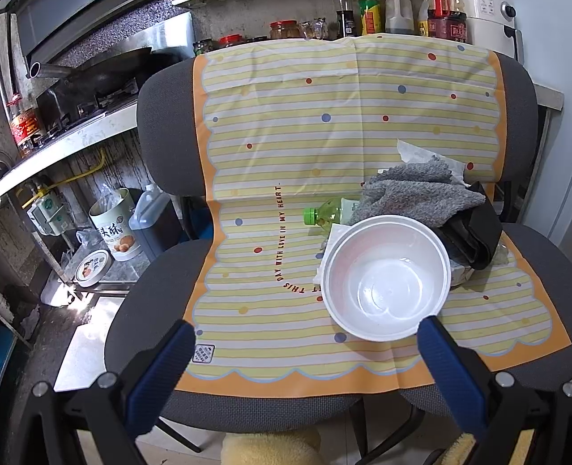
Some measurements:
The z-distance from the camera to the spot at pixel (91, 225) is 124.1 cm.
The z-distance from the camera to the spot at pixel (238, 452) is 25.3 cm.
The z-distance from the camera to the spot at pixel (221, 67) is 42.5 cm.
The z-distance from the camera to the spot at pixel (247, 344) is 33.7 cm.
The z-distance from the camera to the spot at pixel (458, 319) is 30.3 cm.
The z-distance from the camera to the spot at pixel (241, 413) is 26.7 cm.
